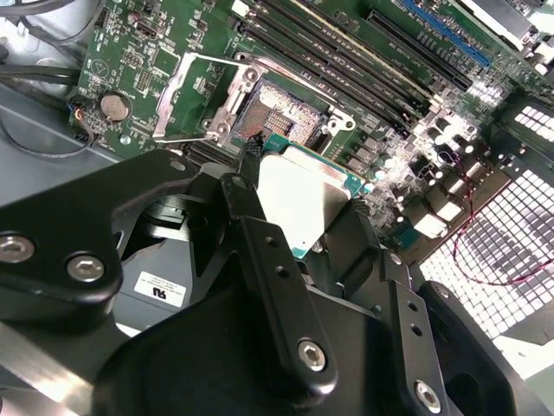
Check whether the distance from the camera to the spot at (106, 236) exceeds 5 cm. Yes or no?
Yes
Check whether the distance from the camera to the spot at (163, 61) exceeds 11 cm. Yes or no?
Yes
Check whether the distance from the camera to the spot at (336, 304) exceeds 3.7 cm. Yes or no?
Yes
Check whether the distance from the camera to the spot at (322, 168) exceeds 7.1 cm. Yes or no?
Yes
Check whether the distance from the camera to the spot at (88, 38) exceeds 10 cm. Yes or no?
Yes
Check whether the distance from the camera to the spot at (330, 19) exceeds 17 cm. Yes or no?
Yes
